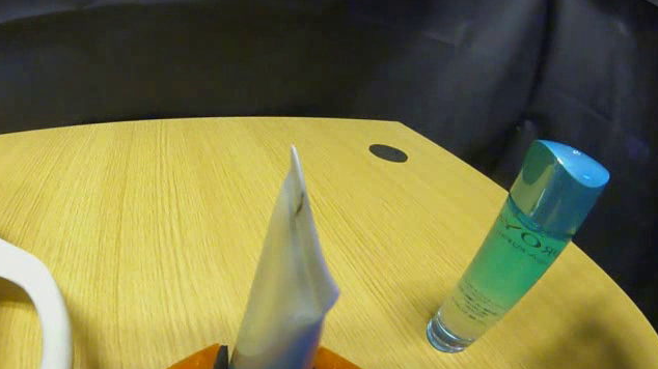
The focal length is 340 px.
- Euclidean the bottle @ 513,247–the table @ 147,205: 9.4in.
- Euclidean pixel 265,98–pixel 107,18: 10.0in.
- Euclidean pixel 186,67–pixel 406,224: 13.2in.
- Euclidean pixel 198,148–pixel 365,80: 12.1in.
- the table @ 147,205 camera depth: 8.8in.
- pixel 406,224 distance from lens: 10.9in.
